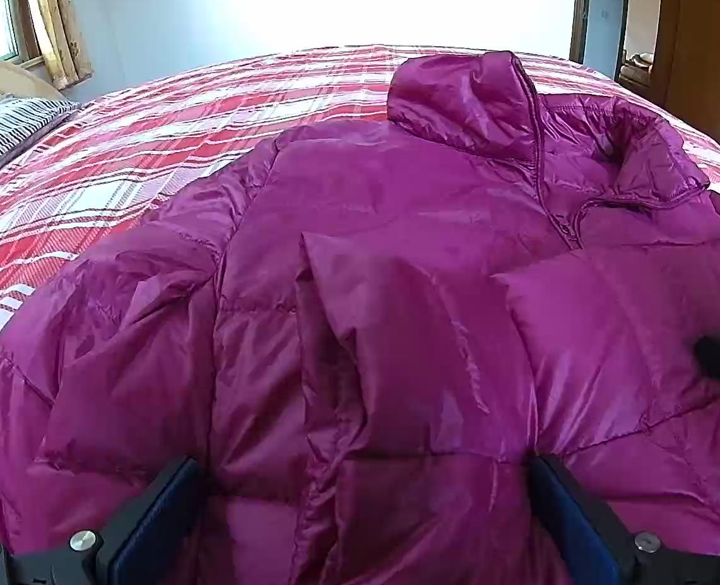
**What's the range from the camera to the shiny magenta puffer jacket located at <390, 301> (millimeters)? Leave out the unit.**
97

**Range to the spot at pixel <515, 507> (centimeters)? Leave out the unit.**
8.1

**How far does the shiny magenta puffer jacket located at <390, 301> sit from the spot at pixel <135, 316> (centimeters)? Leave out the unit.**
8.6

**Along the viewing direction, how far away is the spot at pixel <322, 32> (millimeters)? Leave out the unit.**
1515

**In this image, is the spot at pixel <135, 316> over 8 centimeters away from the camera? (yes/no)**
yes

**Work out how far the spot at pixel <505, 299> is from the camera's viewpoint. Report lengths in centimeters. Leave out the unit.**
11.9

